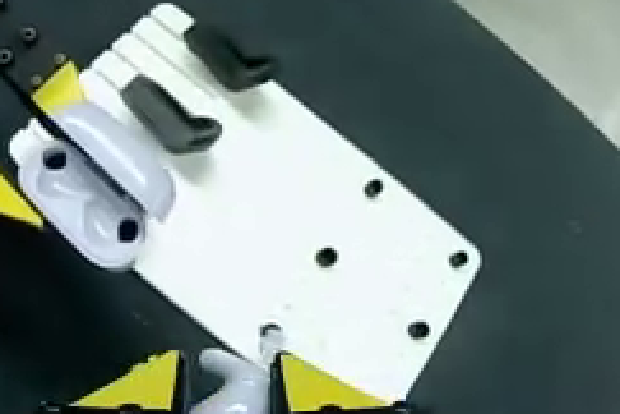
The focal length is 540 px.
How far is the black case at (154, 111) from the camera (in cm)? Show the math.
Physical span ≈ 6.7 cm
Edge pixels: (121, 90), (211, 148)
Apparent span = √((211 - 121)² + (148 - 90)²) = 107 px
Distance from the camera = focal length · physical span / apparent span = 540 · 6.7 / 107 = 33.8 cm
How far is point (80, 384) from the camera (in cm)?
29.0
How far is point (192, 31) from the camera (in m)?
0.351
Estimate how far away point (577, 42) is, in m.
1.635
